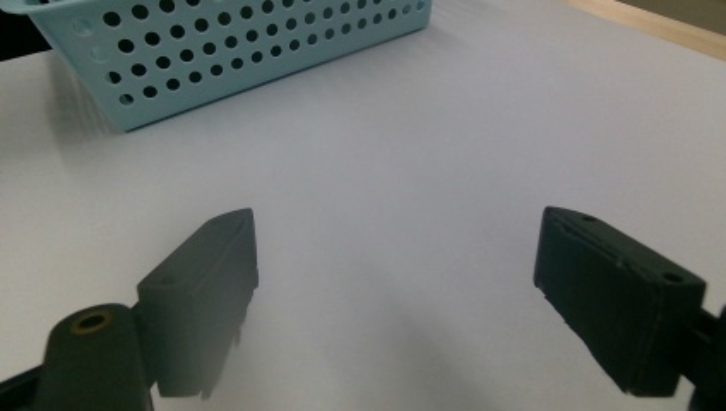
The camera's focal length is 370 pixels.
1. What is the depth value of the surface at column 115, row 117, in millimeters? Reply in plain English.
The distance between the lens and the surface at column 115, row 117 is 241 millimeters.
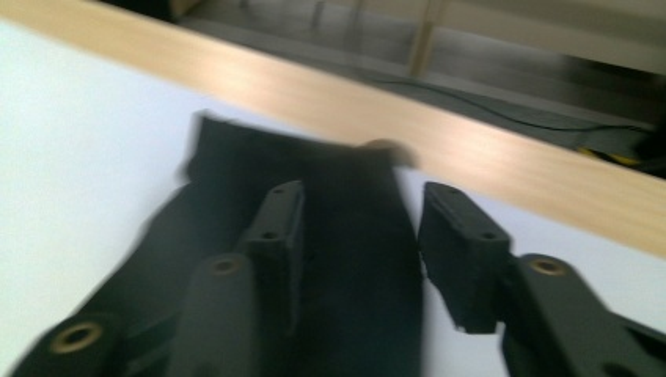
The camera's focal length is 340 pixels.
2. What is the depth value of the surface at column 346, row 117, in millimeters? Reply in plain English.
The distance between the lens and the surface at column 346, row 117 is 293 millimeters.
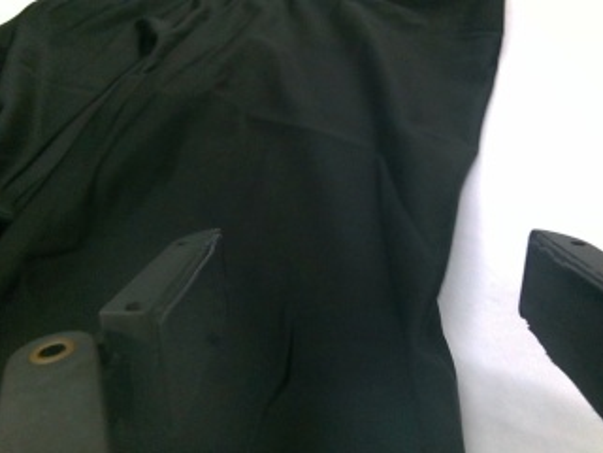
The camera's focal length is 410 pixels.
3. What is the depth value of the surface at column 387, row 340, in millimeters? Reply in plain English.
The distance between the lens and the surface at column 387, row 340 is 137 millimeters.
